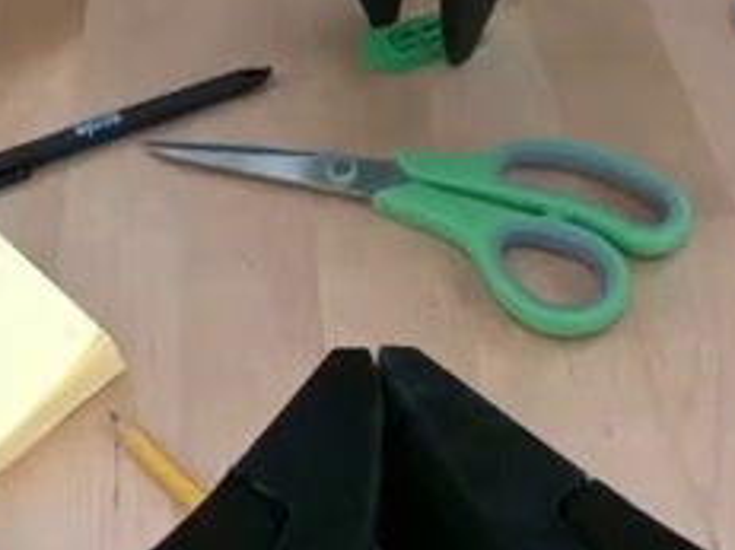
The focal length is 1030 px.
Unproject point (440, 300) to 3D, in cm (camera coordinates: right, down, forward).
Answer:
(2.3, 0.8, 34.1)

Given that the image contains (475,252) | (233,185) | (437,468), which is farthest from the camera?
(233,185)

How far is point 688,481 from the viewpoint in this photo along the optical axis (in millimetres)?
298

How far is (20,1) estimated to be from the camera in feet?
1.496

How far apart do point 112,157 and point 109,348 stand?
101mm

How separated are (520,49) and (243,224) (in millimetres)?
135

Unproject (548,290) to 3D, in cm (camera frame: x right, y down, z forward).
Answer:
(5.7, 0.5, 33.9)

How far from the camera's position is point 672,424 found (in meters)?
0.309

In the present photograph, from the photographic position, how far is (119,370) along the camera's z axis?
0.327 metres

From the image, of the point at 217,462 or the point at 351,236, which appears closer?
the point at 217,462

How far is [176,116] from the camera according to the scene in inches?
15.66

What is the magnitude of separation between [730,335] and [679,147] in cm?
7.9

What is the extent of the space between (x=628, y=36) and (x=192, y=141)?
17.6cm

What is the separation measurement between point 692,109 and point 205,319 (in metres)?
0.192

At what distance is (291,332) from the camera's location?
337 millimetres

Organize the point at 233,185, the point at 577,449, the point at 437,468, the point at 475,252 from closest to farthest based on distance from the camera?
1. the point at 437,468
2. the point at 577,449
3. the point at 475,252
4. the point at 233,185

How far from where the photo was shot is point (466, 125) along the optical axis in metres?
0.387

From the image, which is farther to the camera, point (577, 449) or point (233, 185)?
point (233, 185)

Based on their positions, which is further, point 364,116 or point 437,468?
point 364,116

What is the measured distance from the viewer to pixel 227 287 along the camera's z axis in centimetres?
34.9

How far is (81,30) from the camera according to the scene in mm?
440

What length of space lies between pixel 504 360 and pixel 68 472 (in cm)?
13.8

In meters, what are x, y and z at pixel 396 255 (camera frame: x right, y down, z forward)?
(0.009, -0.007, 0.353)
